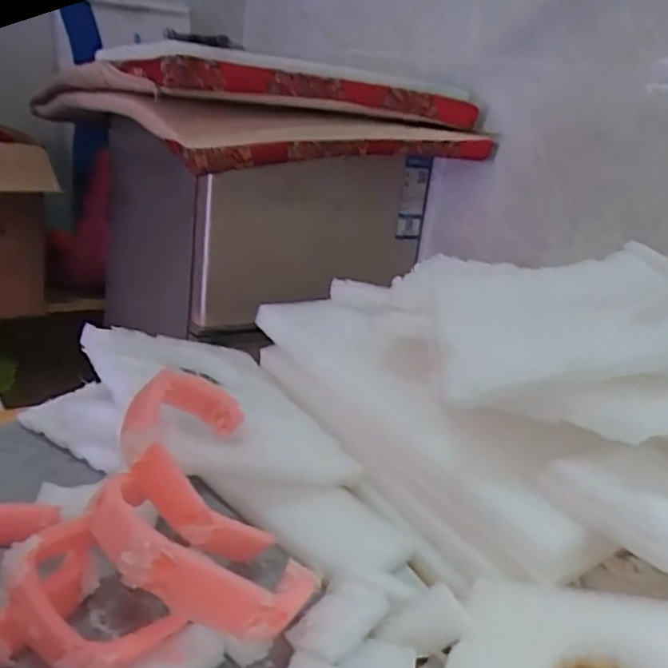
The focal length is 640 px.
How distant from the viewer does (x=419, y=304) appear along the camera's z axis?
2.039ft

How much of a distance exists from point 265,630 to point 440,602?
0.126m

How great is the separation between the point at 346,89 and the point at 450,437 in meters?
0.545

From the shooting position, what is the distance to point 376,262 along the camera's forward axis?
1219mm

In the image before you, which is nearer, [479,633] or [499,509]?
[479,633]

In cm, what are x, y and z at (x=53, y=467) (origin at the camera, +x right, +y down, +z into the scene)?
(-24.9, 11.9, 56.9)

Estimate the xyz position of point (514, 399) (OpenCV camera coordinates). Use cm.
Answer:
(14.2, 5.2, 50.3)

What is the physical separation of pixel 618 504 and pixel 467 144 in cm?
76.7

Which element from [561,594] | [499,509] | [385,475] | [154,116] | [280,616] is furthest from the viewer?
[154,116]

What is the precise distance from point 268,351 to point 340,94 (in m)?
0.411

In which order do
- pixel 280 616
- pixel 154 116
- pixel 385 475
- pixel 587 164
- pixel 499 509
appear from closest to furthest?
pixel 280 616 < pixel 499 509 < pixel 385 475 < pixel 154 116 < pixel 587 164

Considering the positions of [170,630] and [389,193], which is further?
[389,193]

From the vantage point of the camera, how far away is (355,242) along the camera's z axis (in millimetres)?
1149

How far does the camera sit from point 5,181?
1.027 meters

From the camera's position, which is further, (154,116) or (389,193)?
(389,193)

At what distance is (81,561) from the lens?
0.418m

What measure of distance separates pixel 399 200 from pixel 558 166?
0.273 metres

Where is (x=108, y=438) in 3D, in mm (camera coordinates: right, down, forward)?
(-203, 94, 575)

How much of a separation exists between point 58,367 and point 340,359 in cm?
90.9

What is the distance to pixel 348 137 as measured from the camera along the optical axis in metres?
0.902

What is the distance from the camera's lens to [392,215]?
44.83 inches

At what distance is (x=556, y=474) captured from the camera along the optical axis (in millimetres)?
480

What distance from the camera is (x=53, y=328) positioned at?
1277 mm
